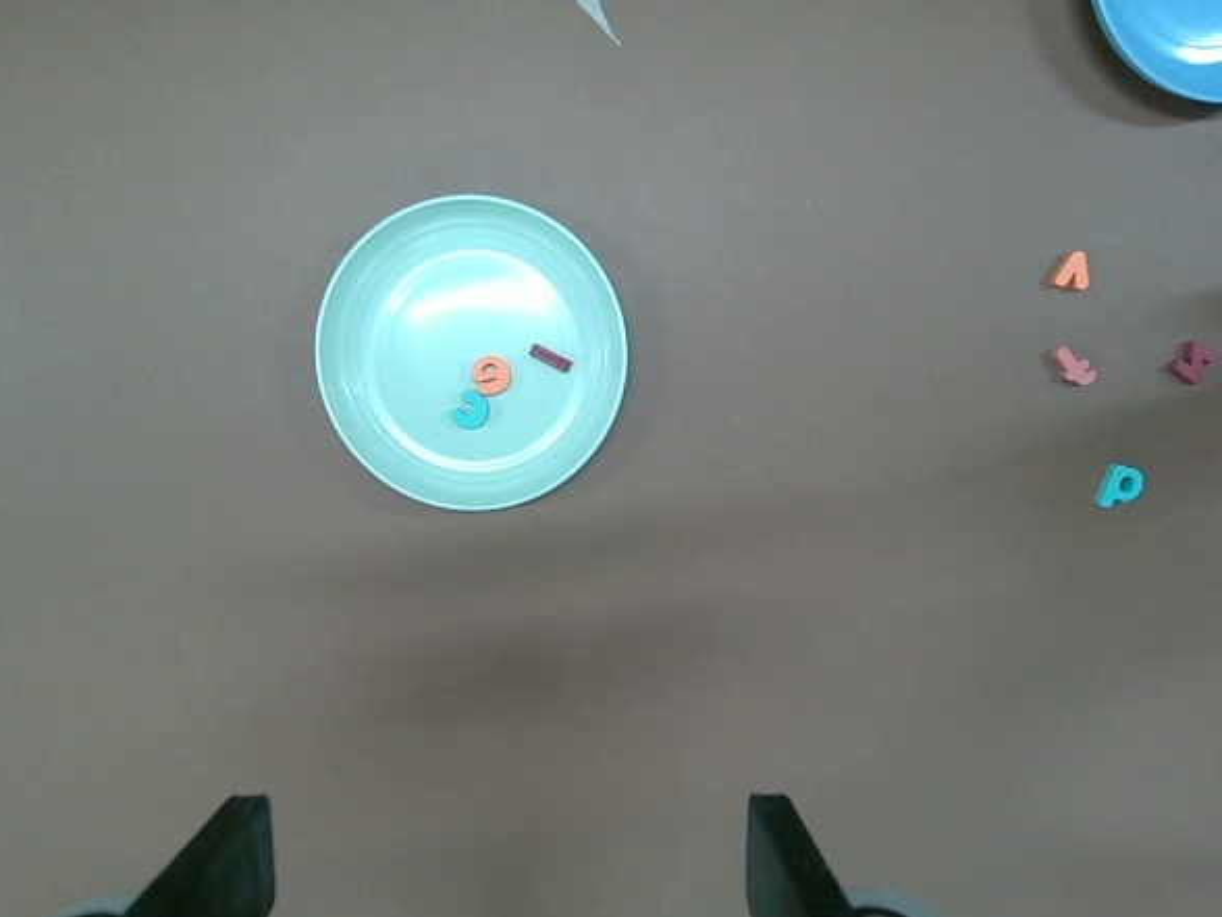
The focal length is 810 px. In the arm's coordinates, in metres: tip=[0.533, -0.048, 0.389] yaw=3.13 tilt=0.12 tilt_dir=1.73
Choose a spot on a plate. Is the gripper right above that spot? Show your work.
Plate: at (466, 279)
Where the gripper would land: (535, 486)
Gap right in the picture ≈ -0.042 m
Gap up in the picture ≈ 0.134 m
Picture right, in the arm's axes = (cos(yaw), sin(yaw)) = (cos(3.13), sin(3.13)) = (-1.000, 0.012)
Picture up, in the arm's axes = (-sin(yaw), cos(yaw)) = (-0.012, -1.000)
Move = gap right × picture right + gap up × picture up = -0.042 × (-1.000, 0.012) + 0.134 × (-0.012, -1.000) = (0.040, -0.135) m
Target = tip + move = (0.533, -0.048) + (0.040, -0.135) = (0.573, -0.183) m
Length of the move = √(0.040² + (-0.135)²) = 0.141 m
Lined up (within 0.02 m)? 0.141 ≥ 0.02, so no
